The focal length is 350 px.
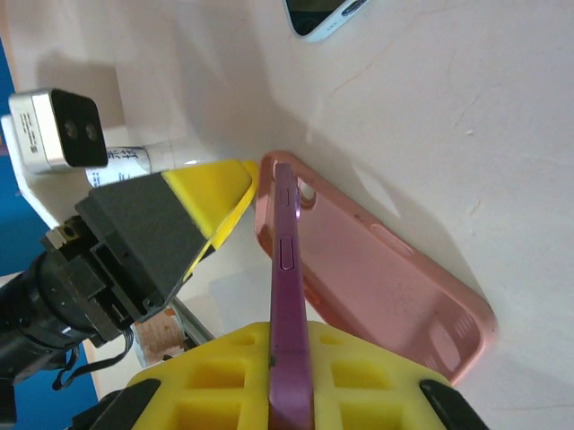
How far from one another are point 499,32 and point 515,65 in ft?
0.039

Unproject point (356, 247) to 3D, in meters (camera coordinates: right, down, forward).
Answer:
(0.035, 0.016, 0.175)

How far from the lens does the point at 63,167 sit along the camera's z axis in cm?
18.1

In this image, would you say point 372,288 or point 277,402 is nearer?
point 277,402

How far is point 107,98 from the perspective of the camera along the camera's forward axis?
1.900 ft

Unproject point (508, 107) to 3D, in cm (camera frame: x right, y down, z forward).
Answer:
(7.1, -3.4, 11.1)

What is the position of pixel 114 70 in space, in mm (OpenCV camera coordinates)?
(-282, -239, 577)

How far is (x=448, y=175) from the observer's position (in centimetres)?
13.3

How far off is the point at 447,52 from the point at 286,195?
77mm

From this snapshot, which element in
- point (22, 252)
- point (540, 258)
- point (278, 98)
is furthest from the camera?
point (22, 252)

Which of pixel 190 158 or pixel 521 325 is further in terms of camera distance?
pixel 190 158

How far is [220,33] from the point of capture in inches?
9.79

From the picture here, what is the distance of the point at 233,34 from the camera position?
234 mm

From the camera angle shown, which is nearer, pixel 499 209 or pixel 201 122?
pixel 499 209

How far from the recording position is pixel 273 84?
210mm

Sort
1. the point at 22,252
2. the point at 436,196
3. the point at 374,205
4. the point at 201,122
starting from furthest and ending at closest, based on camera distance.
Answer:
the point at 22,252
the point at 201,122
the point at 374,205
the point at 436,196

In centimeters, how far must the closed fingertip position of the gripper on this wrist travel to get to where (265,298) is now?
18.7

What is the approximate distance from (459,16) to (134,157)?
16.68 inches

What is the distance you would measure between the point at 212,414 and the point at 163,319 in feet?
1.651

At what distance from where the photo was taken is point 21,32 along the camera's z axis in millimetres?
502

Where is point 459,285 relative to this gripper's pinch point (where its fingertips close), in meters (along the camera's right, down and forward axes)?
(0.066, -0.006, 0.041)

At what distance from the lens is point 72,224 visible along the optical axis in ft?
0.562

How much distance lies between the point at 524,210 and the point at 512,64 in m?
0.046

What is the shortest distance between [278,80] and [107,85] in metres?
0.489

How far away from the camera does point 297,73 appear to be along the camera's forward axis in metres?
0.191

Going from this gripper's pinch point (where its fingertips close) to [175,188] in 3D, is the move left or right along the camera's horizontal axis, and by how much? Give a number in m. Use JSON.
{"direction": "left", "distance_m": 0.048}

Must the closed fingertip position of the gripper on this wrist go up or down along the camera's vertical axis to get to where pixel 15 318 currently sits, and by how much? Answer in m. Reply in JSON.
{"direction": "down", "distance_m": 0.023}
